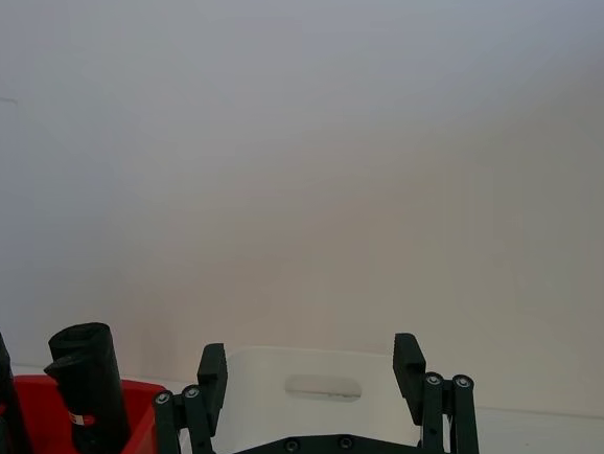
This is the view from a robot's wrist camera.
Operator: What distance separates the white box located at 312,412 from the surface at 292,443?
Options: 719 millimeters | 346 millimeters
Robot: 346 millimeters
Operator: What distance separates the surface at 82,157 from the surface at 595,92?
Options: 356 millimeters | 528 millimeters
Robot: 528 millimeters
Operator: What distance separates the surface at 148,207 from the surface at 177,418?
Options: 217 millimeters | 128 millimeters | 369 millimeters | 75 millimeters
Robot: 369 millimeters
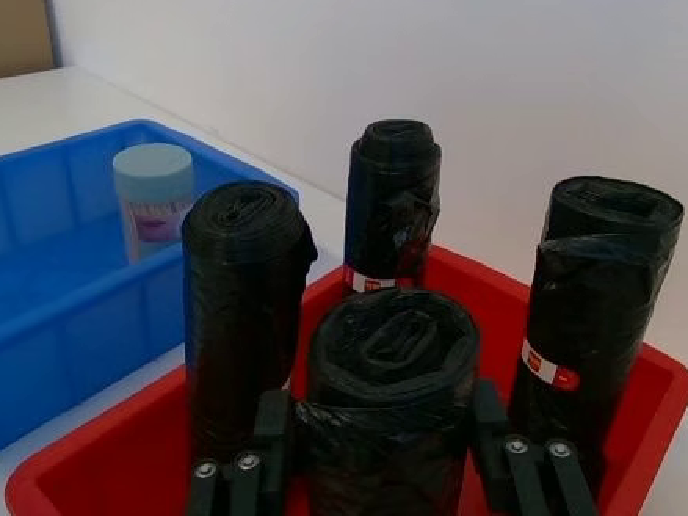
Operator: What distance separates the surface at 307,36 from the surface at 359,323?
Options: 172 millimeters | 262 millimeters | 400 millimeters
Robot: 400 millimeters
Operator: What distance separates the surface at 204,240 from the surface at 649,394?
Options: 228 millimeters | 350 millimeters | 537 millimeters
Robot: 228 millimeters
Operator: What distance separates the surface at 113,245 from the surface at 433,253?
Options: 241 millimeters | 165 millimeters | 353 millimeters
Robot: 241 millimeters
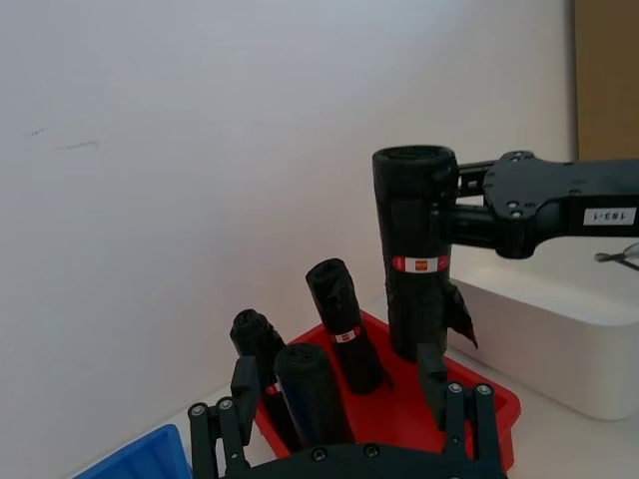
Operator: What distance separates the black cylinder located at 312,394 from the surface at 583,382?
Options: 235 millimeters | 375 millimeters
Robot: 235 millimeters
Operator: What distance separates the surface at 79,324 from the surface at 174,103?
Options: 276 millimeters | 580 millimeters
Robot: 276 millimeters
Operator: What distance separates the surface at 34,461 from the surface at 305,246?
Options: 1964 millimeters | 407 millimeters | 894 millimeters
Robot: 407 millimeters
